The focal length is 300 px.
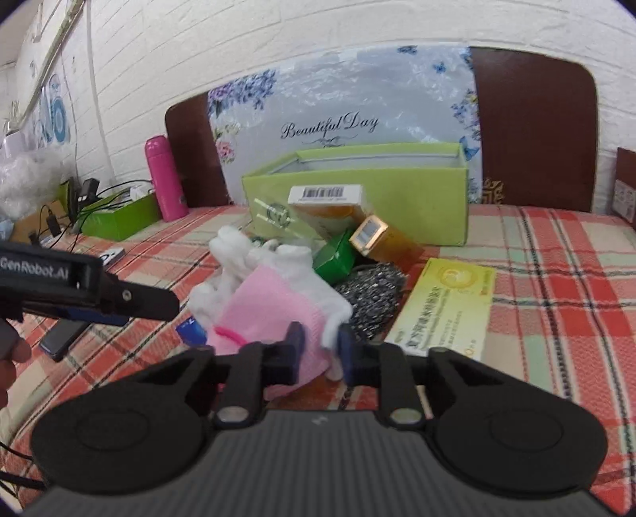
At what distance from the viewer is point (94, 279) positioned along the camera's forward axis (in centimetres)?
8.5

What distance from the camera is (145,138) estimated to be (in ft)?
2.095

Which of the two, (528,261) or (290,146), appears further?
(290,146)

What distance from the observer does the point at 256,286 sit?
0.517 ft

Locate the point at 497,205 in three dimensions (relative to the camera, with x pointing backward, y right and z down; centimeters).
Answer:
(-37.1, 26.0, -7.9)

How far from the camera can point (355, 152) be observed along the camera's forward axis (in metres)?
0.437

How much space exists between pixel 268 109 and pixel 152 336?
1.312 ft

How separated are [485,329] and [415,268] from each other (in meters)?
0.115

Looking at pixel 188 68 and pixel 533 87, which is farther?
pixel 188 68

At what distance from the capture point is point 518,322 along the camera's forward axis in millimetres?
193

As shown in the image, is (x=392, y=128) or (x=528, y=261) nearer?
(x=528, y=261)

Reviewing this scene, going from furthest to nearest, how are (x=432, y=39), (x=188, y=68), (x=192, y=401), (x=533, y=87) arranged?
(x=188, y=68)
(x=432, y=39)
(x=533, y=87)
(x=192, y=401)

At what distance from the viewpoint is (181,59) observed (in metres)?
0.485

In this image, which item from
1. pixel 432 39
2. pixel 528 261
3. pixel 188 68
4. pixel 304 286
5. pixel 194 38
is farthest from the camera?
pixel 188 68

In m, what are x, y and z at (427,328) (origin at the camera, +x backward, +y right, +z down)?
(-0.186, 0.072, 0.047)

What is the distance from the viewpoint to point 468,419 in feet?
0.166

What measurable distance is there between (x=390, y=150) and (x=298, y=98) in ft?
0.564

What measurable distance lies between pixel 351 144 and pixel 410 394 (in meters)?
0.432

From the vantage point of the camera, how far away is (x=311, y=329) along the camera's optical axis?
13.9 cm

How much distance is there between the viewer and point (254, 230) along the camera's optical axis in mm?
429

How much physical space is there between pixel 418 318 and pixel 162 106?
708 mm

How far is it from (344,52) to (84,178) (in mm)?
1099

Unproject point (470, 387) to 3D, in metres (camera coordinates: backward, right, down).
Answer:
(-0.062, 0.038, 0.032)
